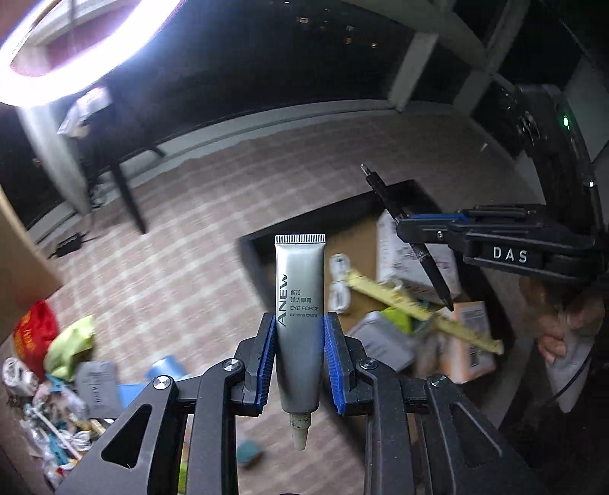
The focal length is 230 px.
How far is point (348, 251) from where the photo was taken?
0.313 metres

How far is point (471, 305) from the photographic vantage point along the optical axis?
26.1cm

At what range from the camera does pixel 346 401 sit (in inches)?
2.54

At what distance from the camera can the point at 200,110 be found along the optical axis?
327 mm

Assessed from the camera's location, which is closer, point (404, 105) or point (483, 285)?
point (483, 285)

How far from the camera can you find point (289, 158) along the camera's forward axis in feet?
1.258

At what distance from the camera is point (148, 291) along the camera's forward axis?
0.791 ft

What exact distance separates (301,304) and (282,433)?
0.188m

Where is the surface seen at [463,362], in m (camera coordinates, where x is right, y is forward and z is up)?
(0.205, 0.221, -0.131)

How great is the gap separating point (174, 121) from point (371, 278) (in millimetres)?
409

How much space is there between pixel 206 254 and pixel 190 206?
0.085 m

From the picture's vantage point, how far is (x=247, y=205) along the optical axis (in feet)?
1.056

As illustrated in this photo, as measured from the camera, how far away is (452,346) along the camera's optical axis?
0.237 meters

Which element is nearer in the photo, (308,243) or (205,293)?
(308,243)

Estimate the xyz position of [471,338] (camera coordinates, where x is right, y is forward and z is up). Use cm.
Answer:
(21.4, 22.4, -10.1)

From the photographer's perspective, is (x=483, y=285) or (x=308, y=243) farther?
(x=483, y=285)

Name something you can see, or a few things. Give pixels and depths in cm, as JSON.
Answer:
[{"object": "yellow ruler", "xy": [422, 309], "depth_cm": 24.6}, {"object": "silver plastic cream tube", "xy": [299, 316], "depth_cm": 10.9}]
